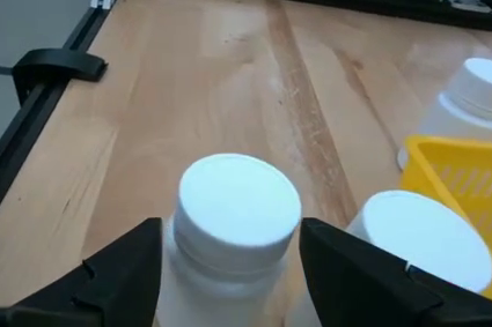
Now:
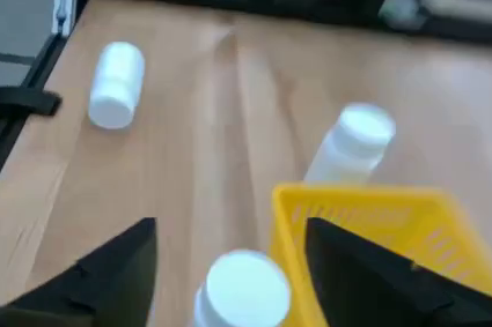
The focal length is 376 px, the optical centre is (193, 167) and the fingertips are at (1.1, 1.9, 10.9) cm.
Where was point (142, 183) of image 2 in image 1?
[209, 151]
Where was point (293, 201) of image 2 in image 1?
[437, 156]
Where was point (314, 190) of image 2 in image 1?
[460, 143]
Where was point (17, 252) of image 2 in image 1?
[65, 220]
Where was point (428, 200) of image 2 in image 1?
out of view
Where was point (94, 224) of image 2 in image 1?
[153, 193]
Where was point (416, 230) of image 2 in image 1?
out of view
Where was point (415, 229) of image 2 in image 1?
out of view
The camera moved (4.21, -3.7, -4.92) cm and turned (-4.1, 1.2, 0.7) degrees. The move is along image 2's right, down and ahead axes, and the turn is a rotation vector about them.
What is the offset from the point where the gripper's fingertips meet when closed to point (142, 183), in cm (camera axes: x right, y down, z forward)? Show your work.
Same point in image 1: (209, 151)
Lens distortion: small
Without the rotation = (209, 151) rotated by (4.1, -1.2, -0.7) degrees = (201, 124)
Disparity in x = 201 - 142 = 59 px
Pixels from centre = 201 - 193 = 8 px
Depth = (focal length * move right - pixels from centre * move ahead) / disparity = (376 * 4.21 - 8 * (-4.92)) / 59 = (1582.96 - (-39.36)) / 59 = 1622.32 / 59 = 27.5 cm
Right of the camera = (x - centre x) * depth / focal length = (142 - 193) * 27.5 / 376 = -3.7 cm
Down from the camera = (y - centre y) * depth / focal length = (183 - 167) * 27.5 / 376 = 1.2 cm
Offset = (right, down, depth) - fingertips = (-3.7, 1.2, 27.5) - (1.1, 1.9, 10.9) = (-4.8, -0.7, 16.6) cm
Would the fingertips close on that exact spot? no
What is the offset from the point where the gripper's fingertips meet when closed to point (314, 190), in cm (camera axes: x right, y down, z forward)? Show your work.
Same point in image 1: (460, 143)
Lens distortion: small
Without the rotation = (460, 143) rotated by (4.1, -1.2, -0.7) degrees = (450, 113)
Disparity in x = 450 - 314 = 136 px
Pixels from centre = 450 - 193 = 257 px
Depth = (focal length * move right - pixels from centre * move ahead) / disparity = (376 * 4.21 - 257 * (-4.92)) / 136 = (1582.96 - (-1264.44)) / 136 = 2847.4 / 136 = 20.9 cm
Right of the camera = (x - centre x) * depth / focal length = (314 - 193) * 20.9 / 376 = 6.7 cm
Down from the camera = (y - centre y) * depth / focal length = (190 - 167) * 20.9 / 376 = 1.3 cm
Offset = (right, down, depth) - fingertips = (6.7, 1.3, 20.9) - (1.1, 1.9, 10.9) = (5.6, -0.6, 10.0) cm
Would the fingertips close on that exact spot? no
